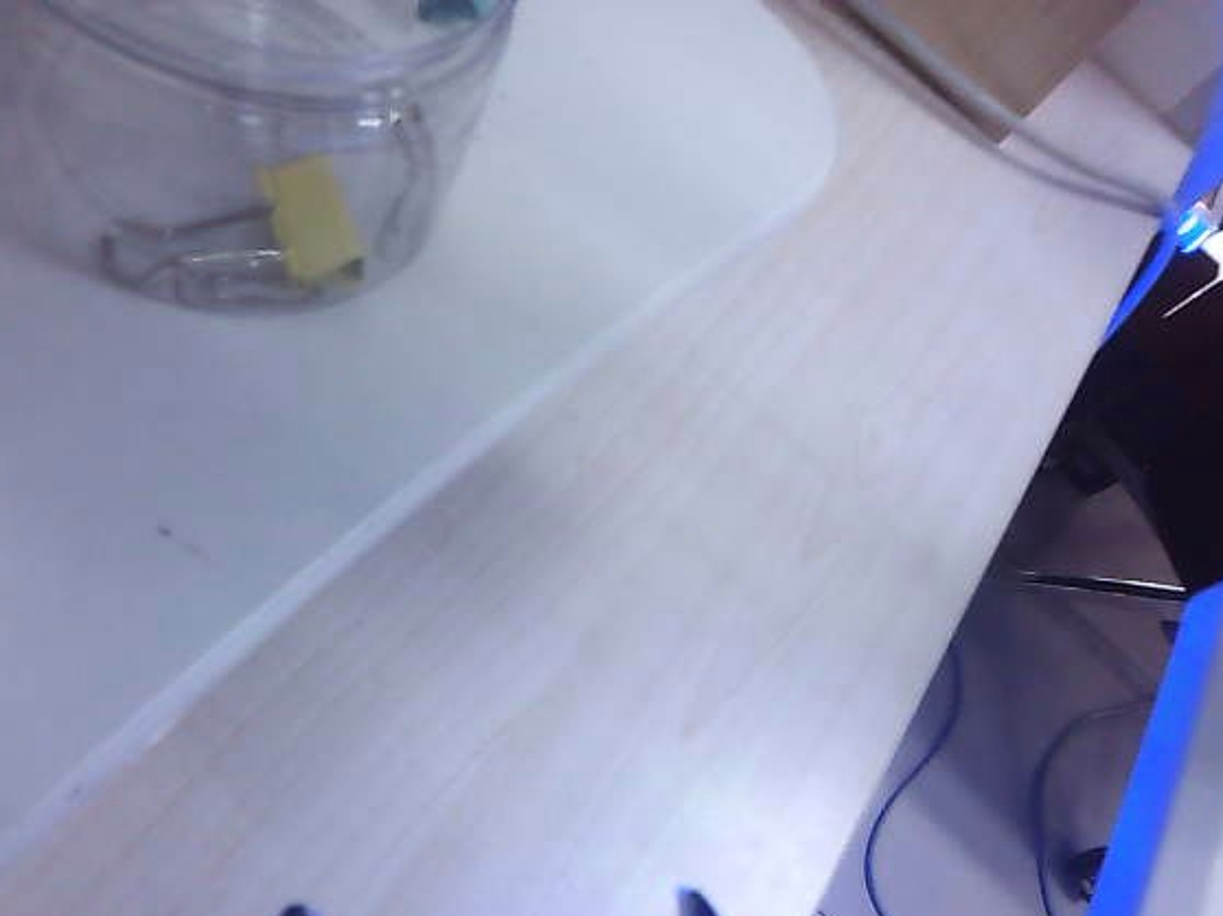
Prompt: What's the distance from my viewpoint to the yellow clip at 318,235?
a. 8.7 inches
b. 5.2 inches
Response: a

Prompt: Grasp planning: width of the yellow clip at 318,235?
Response: 0.6 inches

